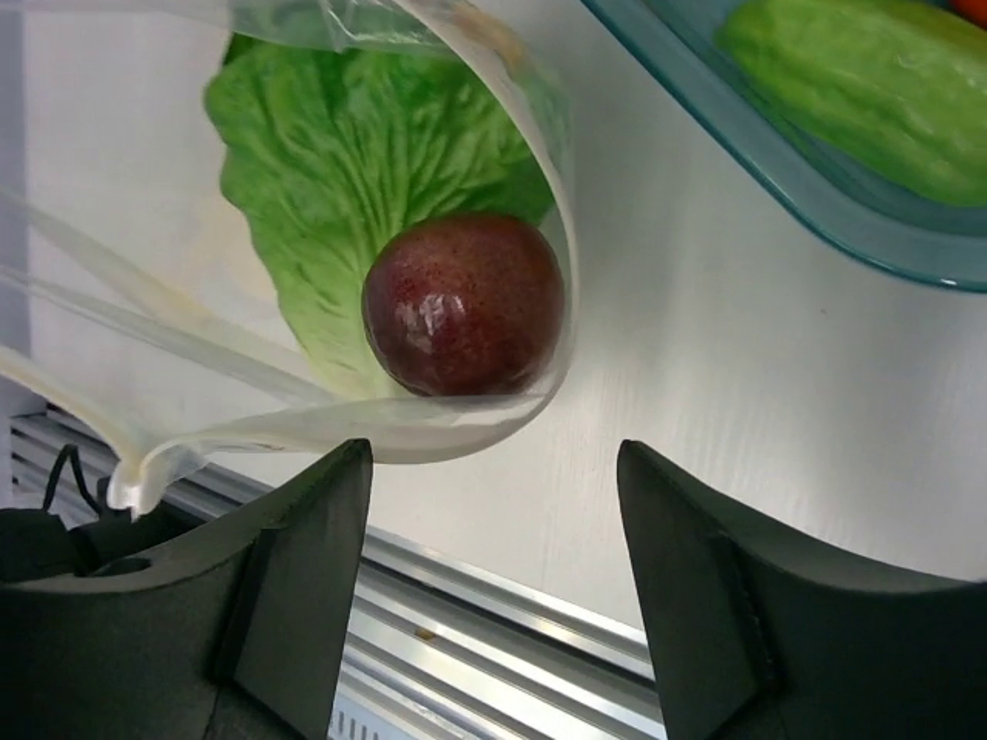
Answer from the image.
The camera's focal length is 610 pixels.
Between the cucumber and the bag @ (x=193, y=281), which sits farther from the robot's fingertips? The bag
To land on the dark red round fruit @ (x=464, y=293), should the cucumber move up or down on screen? Down
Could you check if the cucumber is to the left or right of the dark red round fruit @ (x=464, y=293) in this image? Right
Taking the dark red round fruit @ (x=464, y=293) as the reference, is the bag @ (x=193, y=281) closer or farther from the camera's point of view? Farther
